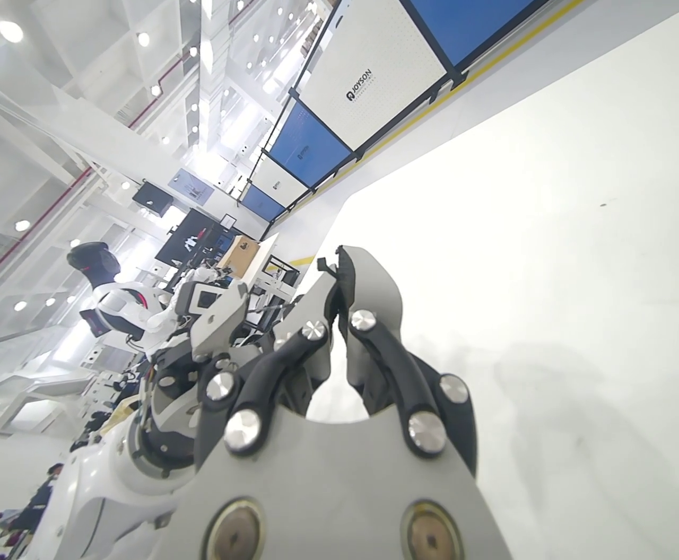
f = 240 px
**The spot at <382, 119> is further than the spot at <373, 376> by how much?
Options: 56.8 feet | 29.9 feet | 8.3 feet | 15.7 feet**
8.3 feet

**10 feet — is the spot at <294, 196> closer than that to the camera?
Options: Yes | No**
No

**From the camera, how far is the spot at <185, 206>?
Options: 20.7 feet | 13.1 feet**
13.1 feet

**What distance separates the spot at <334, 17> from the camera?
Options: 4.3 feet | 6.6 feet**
6.6 feet

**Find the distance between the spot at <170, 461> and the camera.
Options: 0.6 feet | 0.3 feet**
0.6 feet

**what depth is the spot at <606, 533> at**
0.4 feet

